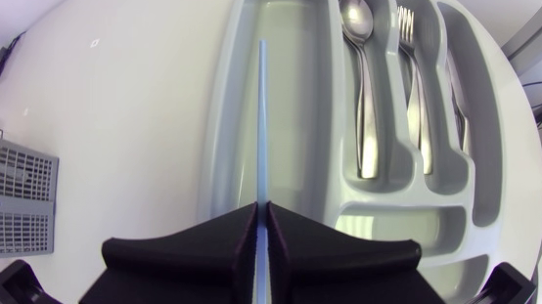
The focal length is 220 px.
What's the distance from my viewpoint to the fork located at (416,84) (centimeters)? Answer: 18.8
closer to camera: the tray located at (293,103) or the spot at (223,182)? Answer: spot at (223,182)
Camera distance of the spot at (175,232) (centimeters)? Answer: 17.8
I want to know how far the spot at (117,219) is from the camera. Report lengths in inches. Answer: 7.2
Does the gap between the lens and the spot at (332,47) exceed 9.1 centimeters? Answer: yes
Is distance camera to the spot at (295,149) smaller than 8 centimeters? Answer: no
